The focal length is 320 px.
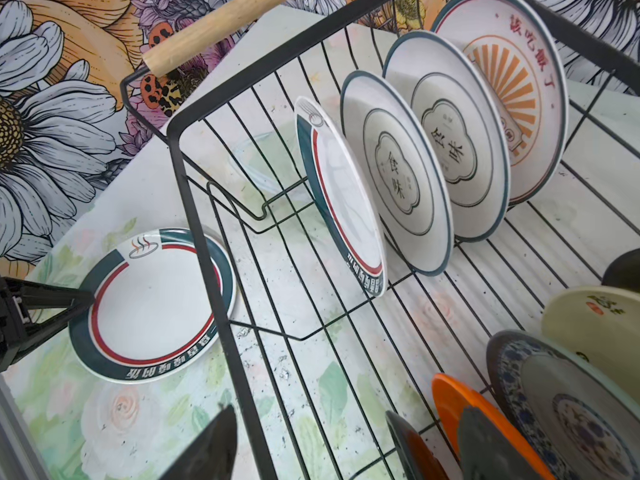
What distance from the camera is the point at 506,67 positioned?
0.25 m

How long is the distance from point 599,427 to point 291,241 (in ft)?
1.05

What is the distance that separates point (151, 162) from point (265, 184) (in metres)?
0.23

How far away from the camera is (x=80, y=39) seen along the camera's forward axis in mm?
514

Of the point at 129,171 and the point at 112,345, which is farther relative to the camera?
the point at 129,171

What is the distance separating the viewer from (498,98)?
0.27m

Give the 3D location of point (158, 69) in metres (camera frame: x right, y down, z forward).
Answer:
(-0.129, -0.129, 0.273)

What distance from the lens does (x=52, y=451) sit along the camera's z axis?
39.8 cm

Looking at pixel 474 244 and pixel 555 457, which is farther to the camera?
pixel 474 244

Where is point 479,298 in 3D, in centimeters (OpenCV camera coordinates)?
(16.0, 5.5, 30.5)

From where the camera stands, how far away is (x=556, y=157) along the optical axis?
0.23 metres

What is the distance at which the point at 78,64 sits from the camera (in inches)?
20.64

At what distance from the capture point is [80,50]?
1.704 ft

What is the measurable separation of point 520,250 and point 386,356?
0.17 meters

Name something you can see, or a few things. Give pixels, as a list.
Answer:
- dish rack (194, 217)
- teal-rimmed plate (344, 197)

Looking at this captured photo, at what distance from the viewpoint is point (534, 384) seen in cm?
21.5

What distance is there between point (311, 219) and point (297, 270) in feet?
0.21

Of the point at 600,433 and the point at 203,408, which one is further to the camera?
the point at 203,408
